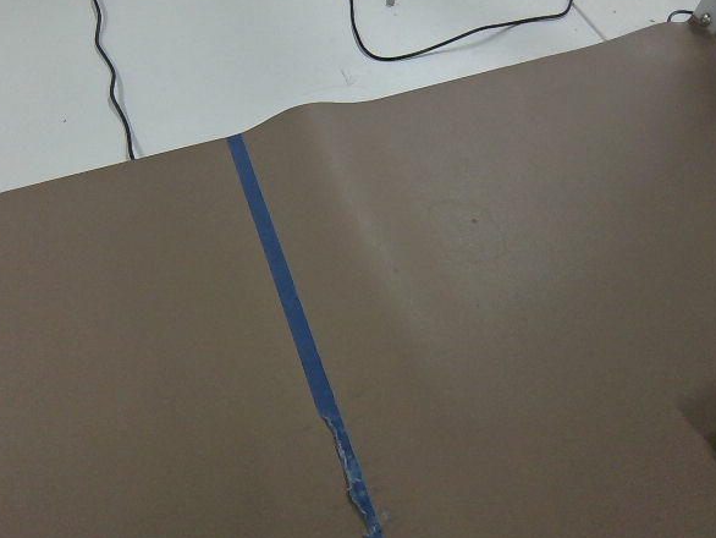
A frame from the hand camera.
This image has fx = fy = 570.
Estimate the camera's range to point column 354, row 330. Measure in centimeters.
about 30.7 centimeters
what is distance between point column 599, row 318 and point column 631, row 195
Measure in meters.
about 0.095 meters
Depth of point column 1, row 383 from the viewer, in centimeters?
about 28.9 centimeters
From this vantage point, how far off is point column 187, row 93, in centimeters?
about 54.3 centimeters
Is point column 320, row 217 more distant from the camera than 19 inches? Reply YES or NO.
NO
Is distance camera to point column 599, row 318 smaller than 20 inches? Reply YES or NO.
YES
